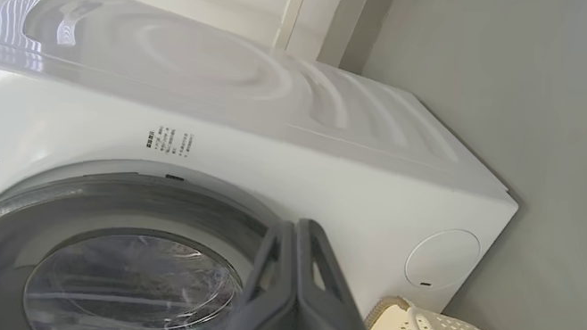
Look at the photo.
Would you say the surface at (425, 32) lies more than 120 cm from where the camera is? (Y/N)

N

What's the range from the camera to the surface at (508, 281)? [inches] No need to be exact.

about 22 in

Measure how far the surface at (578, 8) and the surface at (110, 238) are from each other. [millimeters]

about 643 mm

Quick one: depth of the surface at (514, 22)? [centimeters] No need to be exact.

about 67 cm

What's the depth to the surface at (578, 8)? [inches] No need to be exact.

about 22 in

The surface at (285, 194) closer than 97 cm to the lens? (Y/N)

Y

